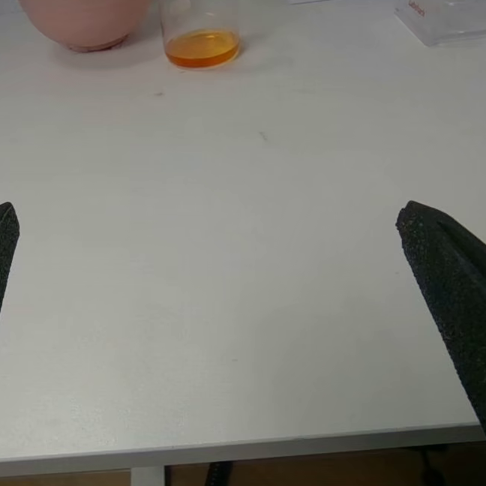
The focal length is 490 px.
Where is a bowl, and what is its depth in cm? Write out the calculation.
Position in the image: (84, 3)
Edges: (22, 9), (148, 9)
Span in the image = 148 − 22 = 126 px
True span ≈ 12.7 cm
Distance = focal length × true span / span in the image = 490 × 12.7 / 126 = 49.4 cm
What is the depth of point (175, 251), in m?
0.294
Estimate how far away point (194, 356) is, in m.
0.242
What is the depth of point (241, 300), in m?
0.262
